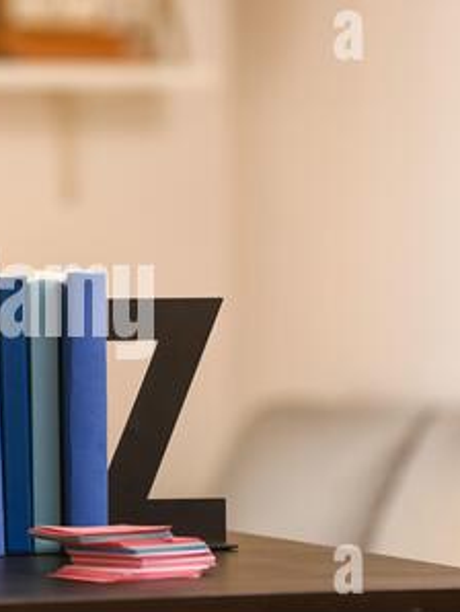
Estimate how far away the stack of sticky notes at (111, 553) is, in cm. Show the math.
Opposite edges: (31, 530), (216, 564)
Actual size ≈ 13.2 cm
Size in the image = √((216 − 31)² + (564 − 530)²) = 188 px
Focal length ≈ 3170 px
Depth = focal length × actual size / size in the image = 3170 × 13.2 / 188 = 222.6 cm
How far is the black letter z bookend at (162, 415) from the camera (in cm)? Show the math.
Opposite edges: (176, 297), (176, 533)
Actual size ≈ 17.8 cm
Size in the image = 533 − 297 = 236 px
Depth = focal length × actual size / size in the image = 3170 × 17.8 / 236 = 239.1 cm
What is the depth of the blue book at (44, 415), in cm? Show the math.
Opposite edges: (46, 276), (44, 552)
Actual size ≈ 20.4 cm
Size in the image = √((46 − 44)² + (552 − 276)²) = 276 px
Depth = focal length × actual size / size in the image = 3170 × 20.4 / 276 = 234.3 cm
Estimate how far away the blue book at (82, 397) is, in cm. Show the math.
Opposite edges: (84, 270), (86, 525)
Actual size ≈ 18.8 cm
Size in the image = √((86 − 84)² + (525 − 270)²) = 255 px
Depth = focal length × actual size / size in the image = 3170 × 18.8 / 255 = 233.7 cm
